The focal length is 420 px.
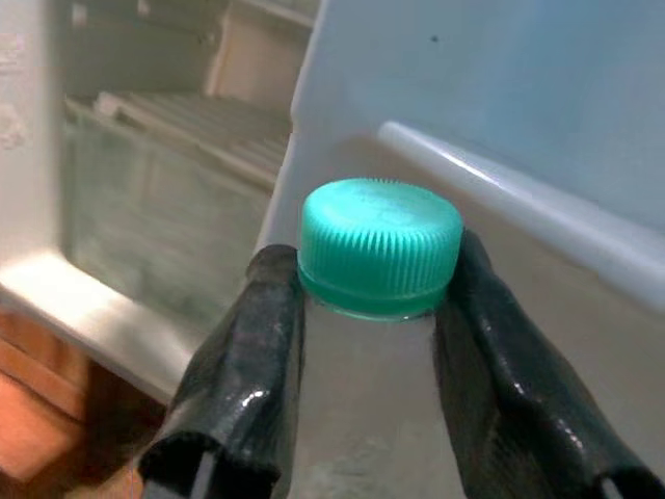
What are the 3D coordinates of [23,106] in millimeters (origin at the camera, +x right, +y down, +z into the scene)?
(-322, -145, 441)

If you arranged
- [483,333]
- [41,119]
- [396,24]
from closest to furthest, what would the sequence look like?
[483,333] → [396,24] → [41,119]

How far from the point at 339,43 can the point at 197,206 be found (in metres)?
0.36

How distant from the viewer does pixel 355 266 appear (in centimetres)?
6.9

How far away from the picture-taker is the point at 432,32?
137 mm

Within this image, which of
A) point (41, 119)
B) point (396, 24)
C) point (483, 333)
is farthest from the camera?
point (41, 119)

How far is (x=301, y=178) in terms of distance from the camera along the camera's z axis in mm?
156

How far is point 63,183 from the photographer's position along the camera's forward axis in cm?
51.8

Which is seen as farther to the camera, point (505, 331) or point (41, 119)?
point (41, 119)

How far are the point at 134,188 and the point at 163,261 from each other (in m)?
0.09

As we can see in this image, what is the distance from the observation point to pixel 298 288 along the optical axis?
0.08 metres

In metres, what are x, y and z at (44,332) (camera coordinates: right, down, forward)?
(-0.354, 0.110, 0.519)

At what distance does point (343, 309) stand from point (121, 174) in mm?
494

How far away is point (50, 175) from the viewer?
50.0 cm

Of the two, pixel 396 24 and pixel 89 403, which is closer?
pixel 396 24

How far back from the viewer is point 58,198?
1.712ft

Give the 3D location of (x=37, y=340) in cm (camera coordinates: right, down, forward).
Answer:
(-37.1, 12.4, 53.2)

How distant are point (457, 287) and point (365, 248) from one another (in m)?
0.02

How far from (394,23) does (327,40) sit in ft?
0.07

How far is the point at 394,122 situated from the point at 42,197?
51.5 centimetres

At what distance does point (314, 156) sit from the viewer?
15.3 cm

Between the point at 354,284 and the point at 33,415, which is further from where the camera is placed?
the point at 33,415

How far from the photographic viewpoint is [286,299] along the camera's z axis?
0.07 m
